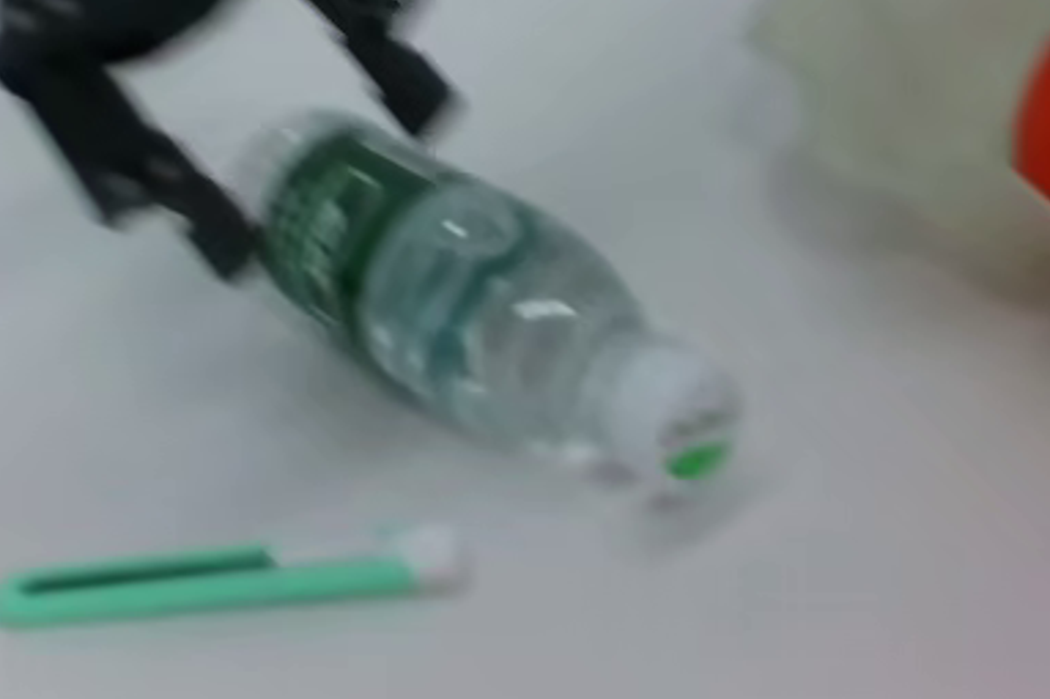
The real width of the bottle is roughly 2.5 inches.
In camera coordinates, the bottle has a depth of 16.7 inches.
